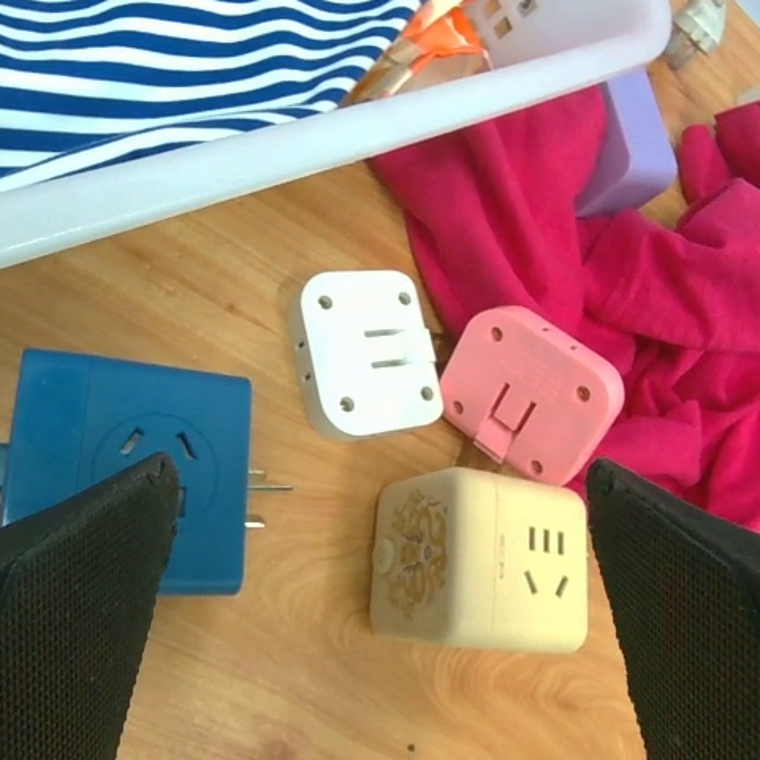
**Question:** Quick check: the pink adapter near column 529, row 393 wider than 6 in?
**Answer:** nope

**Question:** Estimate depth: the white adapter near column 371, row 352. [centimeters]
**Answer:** about 26.3 cm

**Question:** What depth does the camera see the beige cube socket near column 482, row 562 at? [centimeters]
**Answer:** about 21.4 cm

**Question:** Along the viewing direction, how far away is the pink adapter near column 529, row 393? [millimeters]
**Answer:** about 258 mm

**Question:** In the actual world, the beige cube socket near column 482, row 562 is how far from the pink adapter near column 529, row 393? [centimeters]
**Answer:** about 7.3 cm

